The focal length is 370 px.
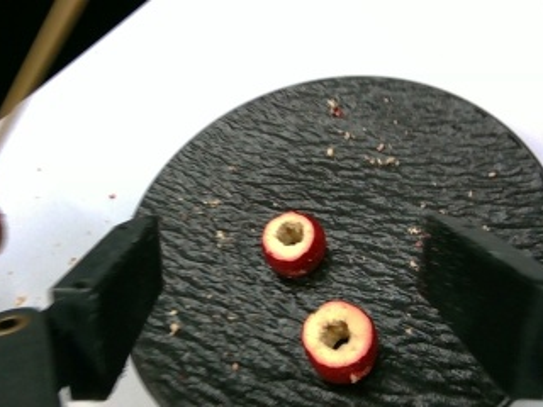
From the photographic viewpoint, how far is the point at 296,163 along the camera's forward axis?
0.219m

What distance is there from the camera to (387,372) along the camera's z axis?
0.139m

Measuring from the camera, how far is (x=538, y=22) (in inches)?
9.33

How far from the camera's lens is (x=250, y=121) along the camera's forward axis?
24.1 centimetres

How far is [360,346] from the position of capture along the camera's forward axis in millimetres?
134

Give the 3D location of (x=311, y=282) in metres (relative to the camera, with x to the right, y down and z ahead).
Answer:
(0.019, 0.037, 0.175)

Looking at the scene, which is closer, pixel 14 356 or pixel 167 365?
pixel 14 356

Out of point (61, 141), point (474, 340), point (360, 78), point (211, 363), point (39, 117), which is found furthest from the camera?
point (39, 117)

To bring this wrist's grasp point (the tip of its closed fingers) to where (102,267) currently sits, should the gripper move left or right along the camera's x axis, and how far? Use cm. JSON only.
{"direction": "left", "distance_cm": 3.7}

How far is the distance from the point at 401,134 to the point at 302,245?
87 millimetres

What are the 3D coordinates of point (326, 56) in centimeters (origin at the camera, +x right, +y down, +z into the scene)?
(4.3, -11.4, 28.7)

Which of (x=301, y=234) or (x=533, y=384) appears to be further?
(x=301, y=234)

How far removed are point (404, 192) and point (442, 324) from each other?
0.066 m

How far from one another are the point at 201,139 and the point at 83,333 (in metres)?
0.190

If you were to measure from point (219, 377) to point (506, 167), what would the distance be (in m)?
0.155

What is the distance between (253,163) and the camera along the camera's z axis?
0.745ft

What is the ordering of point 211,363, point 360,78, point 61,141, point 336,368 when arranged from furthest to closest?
1. point 61,141
2. point 360,78
3. point 211,363
4. point 336,368

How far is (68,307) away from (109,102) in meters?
0.339

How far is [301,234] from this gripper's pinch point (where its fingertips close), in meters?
0.066

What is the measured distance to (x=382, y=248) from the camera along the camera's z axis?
17.4cm

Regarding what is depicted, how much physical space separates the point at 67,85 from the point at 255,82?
247 millimetres

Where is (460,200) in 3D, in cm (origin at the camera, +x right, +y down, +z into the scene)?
(8.6, -0.1, 17.0)

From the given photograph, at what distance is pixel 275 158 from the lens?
8.85 inches

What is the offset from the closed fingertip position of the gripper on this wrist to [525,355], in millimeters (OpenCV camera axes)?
(41, 21, -44)

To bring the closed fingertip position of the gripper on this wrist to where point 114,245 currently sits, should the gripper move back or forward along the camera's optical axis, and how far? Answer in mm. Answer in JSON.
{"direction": "back", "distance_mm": 34}

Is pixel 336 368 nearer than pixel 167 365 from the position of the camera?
Yes

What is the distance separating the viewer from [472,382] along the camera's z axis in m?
0.126
